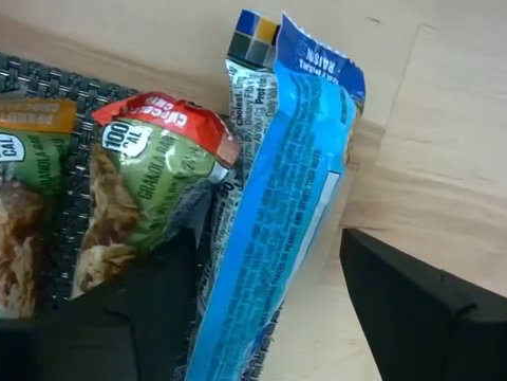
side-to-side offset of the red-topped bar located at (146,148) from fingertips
left 32 millimeters
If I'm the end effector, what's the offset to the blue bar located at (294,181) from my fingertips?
right 1 millimeter; up 30 millimeters; back 25 millimeters
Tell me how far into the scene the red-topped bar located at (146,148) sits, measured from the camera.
75 millimeters
